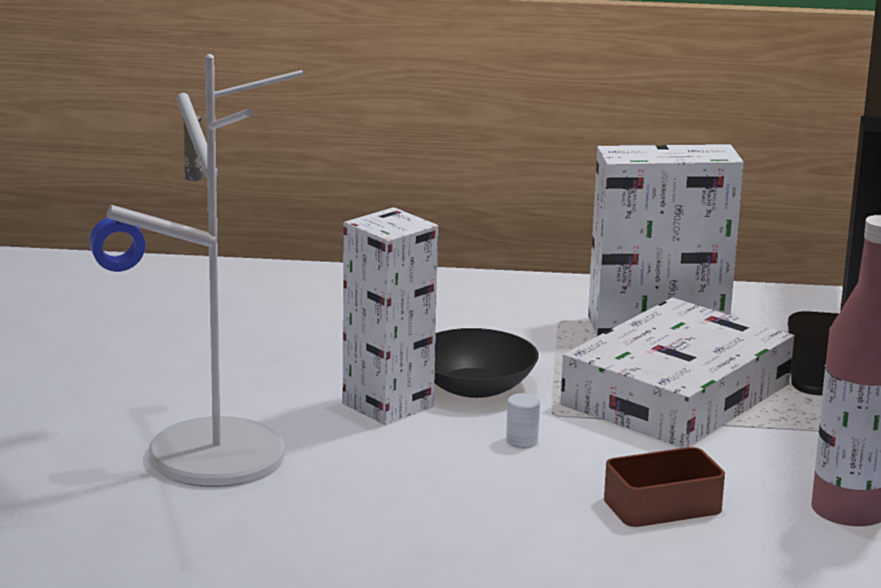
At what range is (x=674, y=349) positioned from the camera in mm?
2236

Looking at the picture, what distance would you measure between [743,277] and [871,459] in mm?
788

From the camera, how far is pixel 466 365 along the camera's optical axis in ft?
7.608

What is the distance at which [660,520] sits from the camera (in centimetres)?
200.4

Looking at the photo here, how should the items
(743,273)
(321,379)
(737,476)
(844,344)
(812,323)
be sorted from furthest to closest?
(743,273), (812,323), (321,379), (737,476), (844,344)

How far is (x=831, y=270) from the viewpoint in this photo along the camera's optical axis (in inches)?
107.76

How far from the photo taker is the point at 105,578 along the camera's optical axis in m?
1.885

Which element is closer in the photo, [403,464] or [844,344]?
[844,344]

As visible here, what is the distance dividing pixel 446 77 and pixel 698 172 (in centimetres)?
45.4

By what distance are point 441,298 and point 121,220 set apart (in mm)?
621

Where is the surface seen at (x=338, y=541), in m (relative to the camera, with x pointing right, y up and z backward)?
(-0.096, -0.233, -1.957)

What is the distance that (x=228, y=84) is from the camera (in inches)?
106.08

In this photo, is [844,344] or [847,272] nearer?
[844,344]

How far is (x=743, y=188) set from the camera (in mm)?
2702

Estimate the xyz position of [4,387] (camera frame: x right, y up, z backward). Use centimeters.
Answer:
(-47.3, -10.1, -225.2)

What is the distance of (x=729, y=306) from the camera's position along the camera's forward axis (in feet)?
7.924

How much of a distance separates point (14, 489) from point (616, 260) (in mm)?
743

